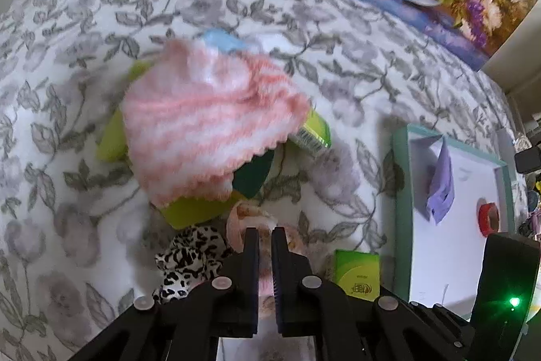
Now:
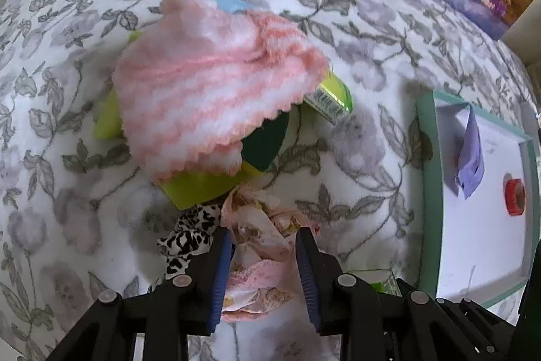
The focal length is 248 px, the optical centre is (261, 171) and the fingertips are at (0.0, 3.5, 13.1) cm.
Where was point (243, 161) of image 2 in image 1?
[233, 189]
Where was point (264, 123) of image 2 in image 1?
[253, 159]
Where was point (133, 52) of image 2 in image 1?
[140, 87]
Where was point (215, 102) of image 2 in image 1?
[212, 139]
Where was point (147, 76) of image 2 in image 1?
[152, 110]
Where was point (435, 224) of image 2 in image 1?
[406, 247]
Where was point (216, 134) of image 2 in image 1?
[212, 166]
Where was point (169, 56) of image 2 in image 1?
[174, 94]
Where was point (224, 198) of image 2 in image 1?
[215, 220]
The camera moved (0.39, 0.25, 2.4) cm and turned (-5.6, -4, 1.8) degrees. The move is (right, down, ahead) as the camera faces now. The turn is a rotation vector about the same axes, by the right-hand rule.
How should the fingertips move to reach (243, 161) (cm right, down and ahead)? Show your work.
Match in image 1: (233, 189)
Lens distortion: small
Corrected for the turn = (233, 189) rotated by (5.6, 4, -1.8) degrees = (251, 165)
Parallax in x = 251 - 243 = 8 px, too small to triangulate
Depth by eye ≈ 15.4 cm
Right of the camera = (x - centre x) * depth / focal length = (243 - 261) * 15.4 / 248 = -1.1 cm
Down from the camera = (y - centre y) * depth / focal length = (161 - 171) * 15.4 / 248 = -0.6 cm
From the fingertips = (right, down, depth) - fingertips = (-1.1, -0.6, 15.4) - (0.0, 3.5, 13.1) = (-1.1, -4.1, 2.3) cm
Would closing now pinch that exact spot? no
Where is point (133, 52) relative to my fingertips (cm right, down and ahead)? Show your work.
Match in image 1: (140, 87)
Lens distortion: too large to triangulate
Depth by eye ≈ 12.0 cm
Right of the camera ≈ -7.6 cm
Down from the camera ≈ -7.0 cm
From the fingertips = (right, down, depth) - fingertips = (-7.6, -7.0, 12.0) - (0.0, 3.5, 13.1) = (-7.6, -10.5, -1.1) cm
Would closing now pinch that exact spot? no
